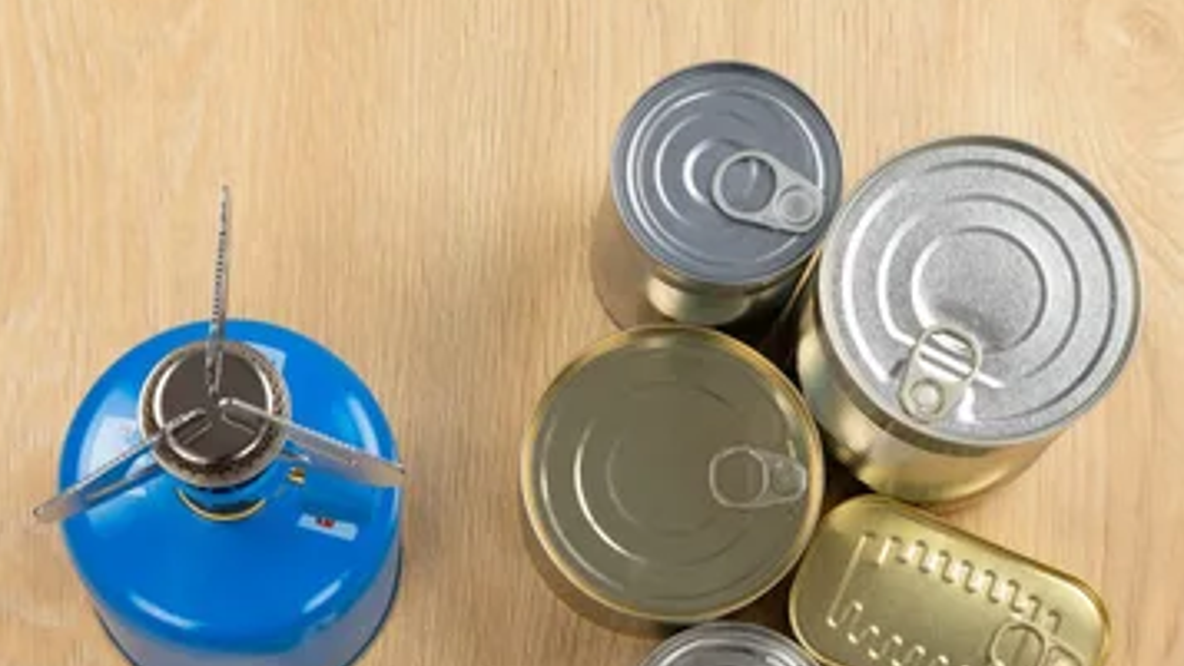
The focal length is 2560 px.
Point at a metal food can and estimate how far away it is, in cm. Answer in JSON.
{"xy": [963, 316], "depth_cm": 78.8}
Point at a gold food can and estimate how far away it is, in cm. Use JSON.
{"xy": [668, 478], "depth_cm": 81.3}
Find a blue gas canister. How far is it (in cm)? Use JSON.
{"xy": [233, 505], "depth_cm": 76.8}
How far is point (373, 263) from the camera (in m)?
0.88
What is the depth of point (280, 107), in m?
0.88
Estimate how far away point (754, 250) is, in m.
0.79
